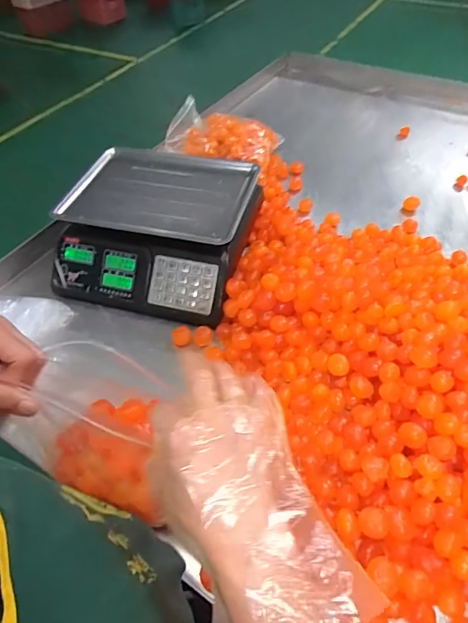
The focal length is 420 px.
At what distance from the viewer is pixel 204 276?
71.2 centimetres

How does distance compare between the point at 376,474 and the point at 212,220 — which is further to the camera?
the point at 212,220

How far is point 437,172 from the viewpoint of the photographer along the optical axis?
3.243 ft

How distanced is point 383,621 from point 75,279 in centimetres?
66.1

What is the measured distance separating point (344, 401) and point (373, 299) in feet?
0.572

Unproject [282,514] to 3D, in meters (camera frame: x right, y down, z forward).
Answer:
(0.031, 0.128, 0.262)

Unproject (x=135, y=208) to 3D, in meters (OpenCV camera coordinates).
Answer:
(-0.177, -0.186, 0.750)

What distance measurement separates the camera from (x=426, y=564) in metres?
0.468

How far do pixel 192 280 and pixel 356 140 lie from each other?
2.221 feet

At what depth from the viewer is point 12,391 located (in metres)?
0.334

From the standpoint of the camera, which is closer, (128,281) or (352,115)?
(128,281)

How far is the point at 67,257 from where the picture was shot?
0.745m

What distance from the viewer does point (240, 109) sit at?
3.996ft

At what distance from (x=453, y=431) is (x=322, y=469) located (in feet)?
0.560

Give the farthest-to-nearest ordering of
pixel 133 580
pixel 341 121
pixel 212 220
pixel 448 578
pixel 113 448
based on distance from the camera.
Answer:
pixel 341 121 > pixel 212 220 > pixel 448 578 > pixel 113 448 > pixel 133 580

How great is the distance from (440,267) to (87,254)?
63.2 cm

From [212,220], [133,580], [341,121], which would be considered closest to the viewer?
[133,580]

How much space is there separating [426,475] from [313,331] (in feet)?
0.859

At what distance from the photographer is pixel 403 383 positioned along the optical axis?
0.586 metres

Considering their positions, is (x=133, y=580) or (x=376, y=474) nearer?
(x=133, y=580)

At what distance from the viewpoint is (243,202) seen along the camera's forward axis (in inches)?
29.02

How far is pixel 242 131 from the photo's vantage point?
96.6cm

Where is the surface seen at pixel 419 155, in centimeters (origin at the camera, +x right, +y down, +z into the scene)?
(46.3, -38.9, 103.8)
